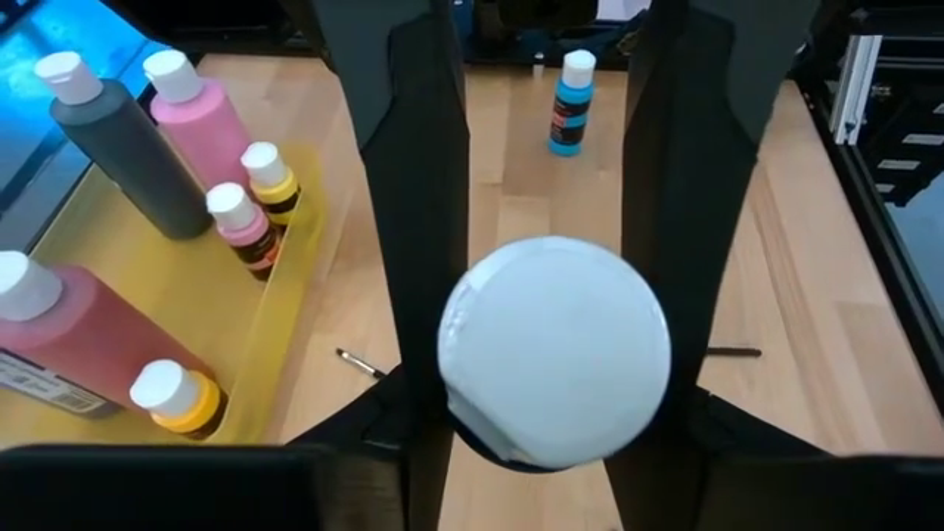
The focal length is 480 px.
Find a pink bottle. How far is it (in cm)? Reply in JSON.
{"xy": [192, 105], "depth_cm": 32.4}
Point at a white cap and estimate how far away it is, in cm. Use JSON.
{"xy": [61, 68], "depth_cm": 30.9}
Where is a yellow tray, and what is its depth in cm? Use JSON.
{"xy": [185, 280], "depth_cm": 42.2}
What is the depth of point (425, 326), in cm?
7.0
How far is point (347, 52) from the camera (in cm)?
6.7
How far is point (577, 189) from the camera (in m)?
0.476
